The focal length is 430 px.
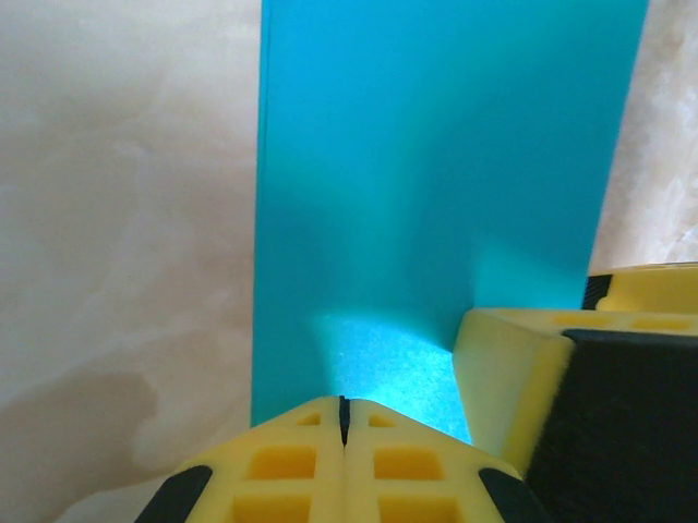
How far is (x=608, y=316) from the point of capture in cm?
8.0

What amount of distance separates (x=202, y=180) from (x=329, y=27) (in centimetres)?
3.5

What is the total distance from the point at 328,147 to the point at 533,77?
6.2 centimetres

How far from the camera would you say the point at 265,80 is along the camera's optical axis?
70mm

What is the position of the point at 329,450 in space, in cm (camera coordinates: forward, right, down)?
(6.8, -0.2, 3.0)

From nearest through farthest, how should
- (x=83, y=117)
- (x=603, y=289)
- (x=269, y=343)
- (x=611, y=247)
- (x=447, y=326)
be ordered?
(x=83, y=117) < (x=269, y=343) < (x=447, y=326) < (x=603, y=289) < (x=611, y=247)

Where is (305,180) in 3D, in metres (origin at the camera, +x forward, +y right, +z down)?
(0.080, -0.007, -0.016)

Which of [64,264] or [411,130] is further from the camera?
[411,130]

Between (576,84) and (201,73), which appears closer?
(201,73)

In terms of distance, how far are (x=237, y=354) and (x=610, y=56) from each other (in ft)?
0.444

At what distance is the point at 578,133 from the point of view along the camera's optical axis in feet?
0.414

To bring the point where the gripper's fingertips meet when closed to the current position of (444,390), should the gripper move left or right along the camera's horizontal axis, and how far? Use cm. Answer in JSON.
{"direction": "right", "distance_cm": 2.6}

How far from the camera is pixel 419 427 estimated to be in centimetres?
7.6

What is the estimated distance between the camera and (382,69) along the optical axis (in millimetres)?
82

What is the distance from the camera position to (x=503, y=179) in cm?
11.0

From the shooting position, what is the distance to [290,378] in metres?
0.090

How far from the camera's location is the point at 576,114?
123 millimetres

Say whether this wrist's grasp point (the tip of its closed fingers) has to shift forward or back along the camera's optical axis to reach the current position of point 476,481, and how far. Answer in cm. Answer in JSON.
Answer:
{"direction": "back", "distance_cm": 3.4}

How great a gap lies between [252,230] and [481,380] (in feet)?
0.181

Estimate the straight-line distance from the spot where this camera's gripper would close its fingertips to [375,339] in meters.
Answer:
0.019

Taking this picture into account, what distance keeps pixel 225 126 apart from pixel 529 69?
0.079 m

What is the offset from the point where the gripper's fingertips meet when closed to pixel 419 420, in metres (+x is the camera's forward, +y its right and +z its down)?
(0.017, 0.019, 0.006)

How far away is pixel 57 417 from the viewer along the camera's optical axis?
2.60 inches

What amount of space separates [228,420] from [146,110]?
0.193 feet

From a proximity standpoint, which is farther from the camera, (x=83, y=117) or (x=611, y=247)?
(x=611, y=247)

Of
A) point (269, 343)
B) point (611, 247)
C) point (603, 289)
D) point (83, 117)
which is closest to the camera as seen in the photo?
point (83, 117)

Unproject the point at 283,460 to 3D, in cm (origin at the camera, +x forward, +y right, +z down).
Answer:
(7.1, -1.0, 3.3)
